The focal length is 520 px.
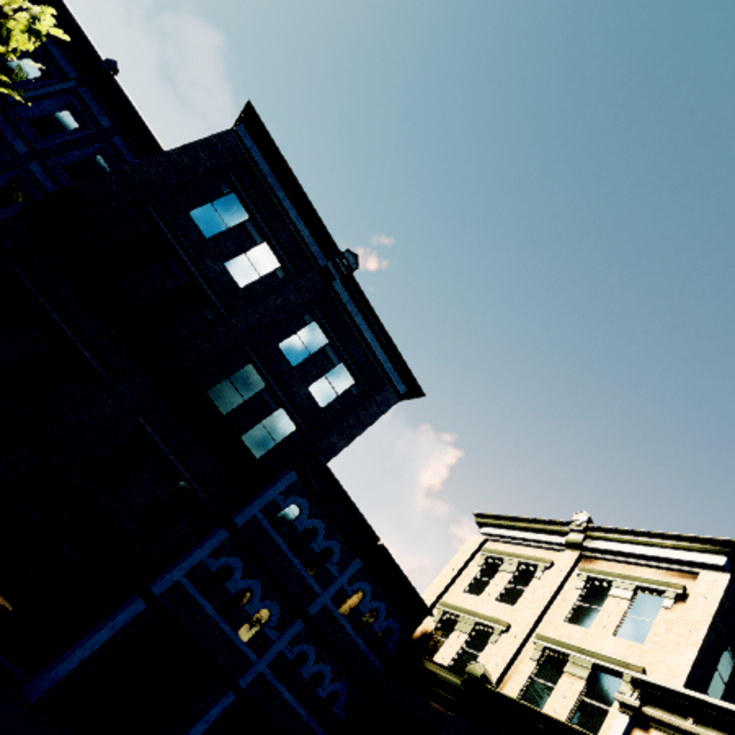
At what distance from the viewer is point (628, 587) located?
49.8ft

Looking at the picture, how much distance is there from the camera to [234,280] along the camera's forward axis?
1844 cm

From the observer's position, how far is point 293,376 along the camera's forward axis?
62.3 ft

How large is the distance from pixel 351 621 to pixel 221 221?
1439 centimetres

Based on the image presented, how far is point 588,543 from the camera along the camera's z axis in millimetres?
17715

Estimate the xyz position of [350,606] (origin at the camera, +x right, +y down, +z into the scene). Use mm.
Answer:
(-600, 8625, 18002)

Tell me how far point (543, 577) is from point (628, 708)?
678cm

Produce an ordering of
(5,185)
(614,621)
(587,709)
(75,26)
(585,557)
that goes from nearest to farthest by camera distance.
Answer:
1. (587,709)
2. (614,621)
3. (585,557)
4. (5,185)
5. (75,26)

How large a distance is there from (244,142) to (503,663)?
19.2m

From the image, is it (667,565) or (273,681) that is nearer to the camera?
(667,565)

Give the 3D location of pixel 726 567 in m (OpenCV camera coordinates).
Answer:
(10.51, 5.87, 13.69)

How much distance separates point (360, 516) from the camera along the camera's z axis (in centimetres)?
1827

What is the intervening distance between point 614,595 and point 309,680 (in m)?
10.5

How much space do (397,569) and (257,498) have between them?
592cm

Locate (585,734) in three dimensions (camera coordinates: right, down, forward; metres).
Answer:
(5.33, 9.03, 11.37)

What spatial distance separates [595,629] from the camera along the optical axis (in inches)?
577

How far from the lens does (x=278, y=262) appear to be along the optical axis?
19.5 metres

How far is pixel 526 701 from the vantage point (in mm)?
13962

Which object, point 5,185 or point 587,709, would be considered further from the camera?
point 5,185

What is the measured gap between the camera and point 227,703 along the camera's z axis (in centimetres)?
1517

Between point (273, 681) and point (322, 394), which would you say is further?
point (322, 394)

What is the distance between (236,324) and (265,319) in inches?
40.5

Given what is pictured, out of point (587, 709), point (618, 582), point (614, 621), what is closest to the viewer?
point (587, 709)
